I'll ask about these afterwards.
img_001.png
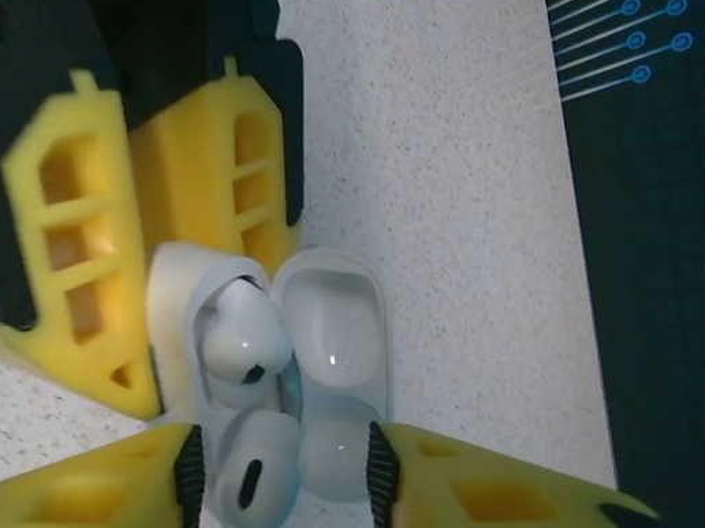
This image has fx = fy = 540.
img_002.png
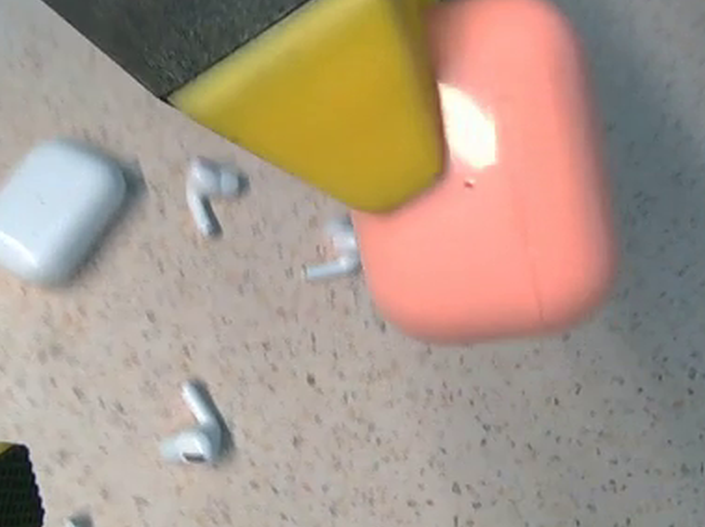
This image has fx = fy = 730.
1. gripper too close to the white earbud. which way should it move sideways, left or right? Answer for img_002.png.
right
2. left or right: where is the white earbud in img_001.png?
left
